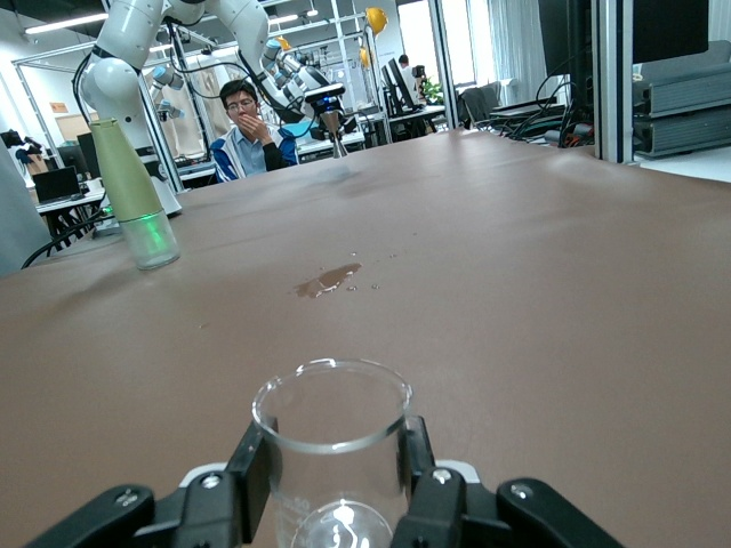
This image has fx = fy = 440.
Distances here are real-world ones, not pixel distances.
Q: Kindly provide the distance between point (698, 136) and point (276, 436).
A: It comes to 87.6 cm.
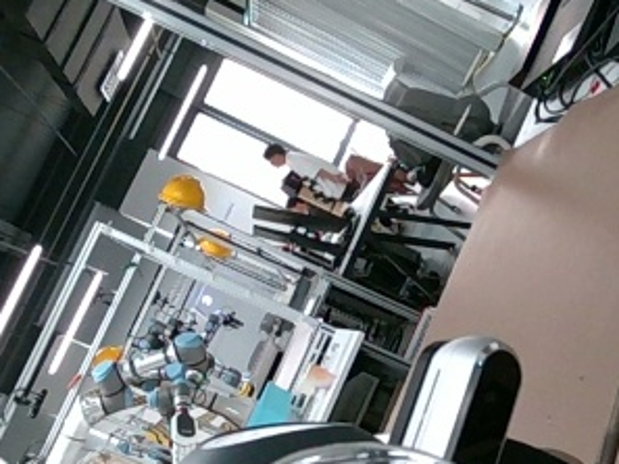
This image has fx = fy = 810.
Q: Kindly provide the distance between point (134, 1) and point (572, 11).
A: It comes to 77.6 cm.
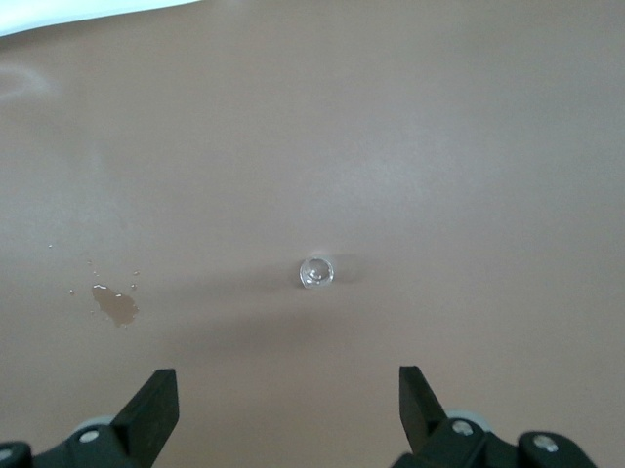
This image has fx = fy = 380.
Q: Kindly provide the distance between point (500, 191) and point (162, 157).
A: It comes to 56.2 cm.
